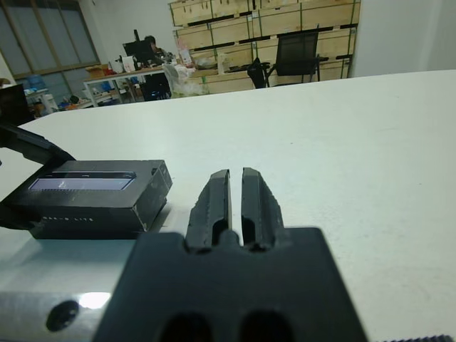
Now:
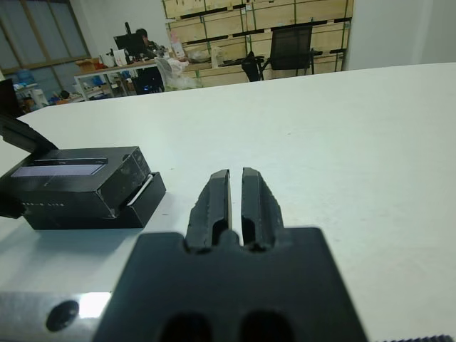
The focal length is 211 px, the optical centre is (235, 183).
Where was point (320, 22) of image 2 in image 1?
[326, 28]
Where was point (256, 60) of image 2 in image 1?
[262, 66]
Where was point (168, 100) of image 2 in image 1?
[175, 106]
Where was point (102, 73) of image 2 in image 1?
[111, 78]
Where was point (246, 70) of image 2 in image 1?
[251, 76]
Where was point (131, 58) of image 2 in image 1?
[139, 64]
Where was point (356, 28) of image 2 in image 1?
[362, 34]
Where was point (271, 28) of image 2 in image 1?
[277, 35]
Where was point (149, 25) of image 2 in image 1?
[157, 32]
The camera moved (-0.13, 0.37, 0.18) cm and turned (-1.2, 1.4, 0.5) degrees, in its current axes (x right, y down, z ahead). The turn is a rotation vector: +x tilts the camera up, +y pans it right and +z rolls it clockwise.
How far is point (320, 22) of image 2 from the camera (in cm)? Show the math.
Same point in image 1: (326, 28)
Lens distortion: small
Corrected for the turn = (326, 28) rotated by (1.2, -1.4, -0.5) degrees = (320, 22)
Shift in x = 320 - 320 = 0 px, too small to triangulate
Estimated depth ~ 207.2 cm
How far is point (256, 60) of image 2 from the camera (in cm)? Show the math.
Same point in image 1: (262, 66)
Lens distortion: small
Corrected for the turn = (262, 66) rotated by (1.2, -1.4, -0.5) degrees = (256, 60)
Shift in x = 256 - 256 = 0 px, too small to triangulate
Estimated depth ~ 198.6 cm
